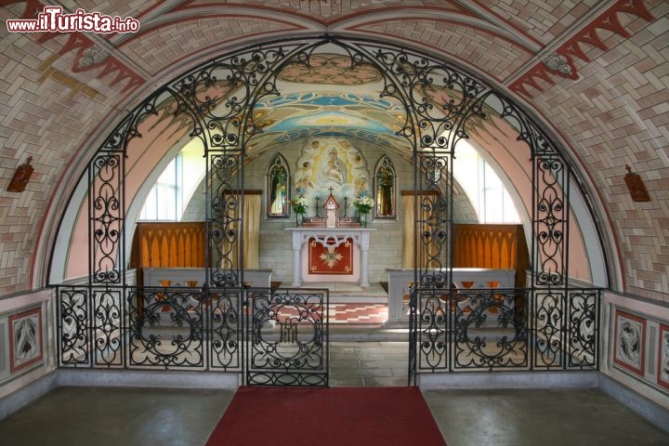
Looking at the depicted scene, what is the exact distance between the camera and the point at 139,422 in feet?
15.7

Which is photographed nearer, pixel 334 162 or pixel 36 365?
pixel 36 365

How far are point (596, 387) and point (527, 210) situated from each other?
8.47 feet

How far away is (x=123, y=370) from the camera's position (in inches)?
226

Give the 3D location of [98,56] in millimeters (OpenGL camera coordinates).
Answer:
(-2005, 1419, -4414)

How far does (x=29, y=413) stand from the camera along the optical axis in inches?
195

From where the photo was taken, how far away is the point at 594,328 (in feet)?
18.8

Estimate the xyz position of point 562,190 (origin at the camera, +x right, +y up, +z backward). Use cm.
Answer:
(249, 35, -566)

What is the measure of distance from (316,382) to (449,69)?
373cm

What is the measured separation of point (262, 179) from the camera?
45.3ft

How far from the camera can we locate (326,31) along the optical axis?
5180 mm

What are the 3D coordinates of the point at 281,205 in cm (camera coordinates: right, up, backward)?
(-144, 46, -1397)

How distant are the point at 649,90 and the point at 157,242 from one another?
319 inches

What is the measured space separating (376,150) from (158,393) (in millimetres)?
9546

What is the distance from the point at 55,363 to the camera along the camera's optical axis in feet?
18.9

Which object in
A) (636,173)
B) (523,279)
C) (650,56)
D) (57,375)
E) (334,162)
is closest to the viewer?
(650,56)

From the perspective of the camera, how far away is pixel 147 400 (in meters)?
5.35

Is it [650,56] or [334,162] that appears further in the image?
[334,162]

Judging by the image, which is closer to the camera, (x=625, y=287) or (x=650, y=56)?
(x=650, y=56)

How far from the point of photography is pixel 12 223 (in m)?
4.97

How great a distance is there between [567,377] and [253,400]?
11.3ft

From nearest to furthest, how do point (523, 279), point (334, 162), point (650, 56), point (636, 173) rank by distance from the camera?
point (650, 56) < point (636, 173) < point (523, 279) < point (334, 162)

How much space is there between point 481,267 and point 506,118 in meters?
4.75
